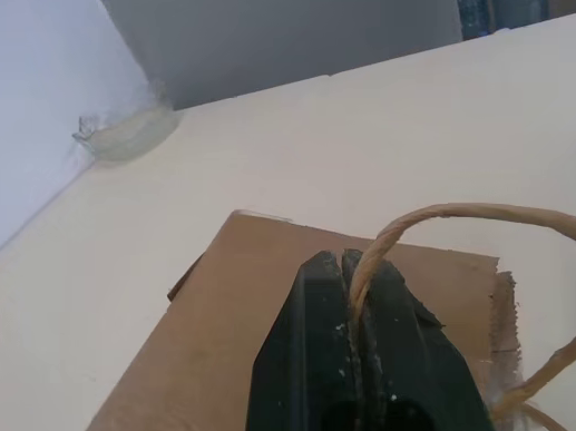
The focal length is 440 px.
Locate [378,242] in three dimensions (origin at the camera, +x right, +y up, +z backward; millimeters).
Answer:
(18, -5, -85)

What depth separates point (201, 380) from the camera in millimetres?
126

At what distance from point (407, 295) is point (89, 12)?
0.919 meters

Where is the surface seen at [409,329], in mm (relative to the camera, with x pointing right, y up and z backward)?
(18, -17, -65)

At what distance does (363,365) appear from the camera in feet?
0.204

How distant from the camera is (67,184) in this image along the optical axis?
742 millimetres

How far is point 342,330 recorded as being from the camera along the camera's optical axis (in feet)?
0.214

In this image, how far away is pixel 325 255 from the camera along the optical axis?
8.5 centimetres

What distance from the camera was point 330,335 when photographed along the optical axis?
0.211 feet

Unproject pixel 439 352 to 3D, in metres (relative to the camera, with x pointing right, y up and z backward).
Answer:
(0.022, -0.020, -0.062)

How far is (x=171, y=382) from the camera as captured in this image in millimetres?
128

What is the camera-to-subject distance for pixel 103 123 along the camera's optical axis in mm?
808

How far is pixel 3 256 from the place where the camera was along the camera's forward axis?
0.623 metres
